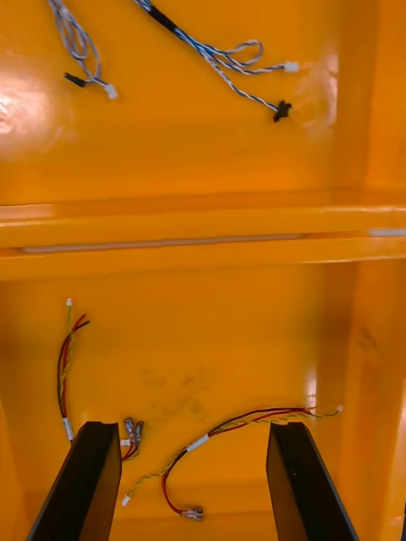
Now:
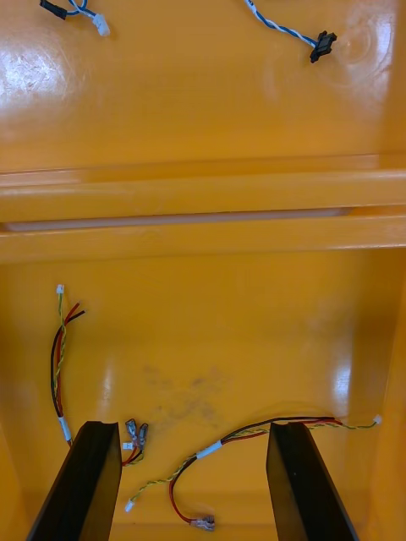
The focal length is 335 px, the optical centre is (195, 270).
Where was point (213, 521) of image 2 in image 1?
[202, 512]
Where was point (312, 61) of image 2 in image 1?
[275, 121]
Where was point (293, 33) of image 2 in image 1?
[260, 100]
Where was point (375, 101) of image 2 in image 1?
[323, 151]
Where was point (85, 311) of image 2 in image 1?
[90, 321]
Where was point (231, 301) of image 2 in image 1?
[215, 309]
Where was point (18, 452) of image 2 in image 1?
[23, 454]
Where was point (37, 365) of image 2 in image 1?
[45, 371]
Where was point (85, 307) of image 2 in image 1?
[90, 317]
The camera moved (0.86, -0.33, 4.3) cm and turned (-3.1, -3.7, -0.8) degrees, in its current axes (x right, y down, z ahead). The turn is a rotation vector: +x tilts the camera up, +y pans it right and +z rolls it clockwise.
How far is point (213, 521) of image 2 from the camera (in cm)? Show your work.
In image 1: (202, 512)
Lens distortion: too large to triangulate
Depth by eye: about 28.8 cm
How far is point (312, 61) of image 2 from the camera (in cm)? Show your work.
In image 1: (275, 121)
Lens distortion: small
Without the rotation = (275, 121) rotated by (3.1, 3.7, 0.8) degrees = (303, 97)
Disparity in y = 97 - 61 = 36 px
Pixels from centre = 97 - 270 = -173 px
Depth = (focal length * move down - pixels from centre * move ahead) / disparity = (335 * (-0.33) - (-173) * 4.3) / 36 = (-110.55 - (-743.9)) / 36 = 633.35 / 36 = 17.6 cm
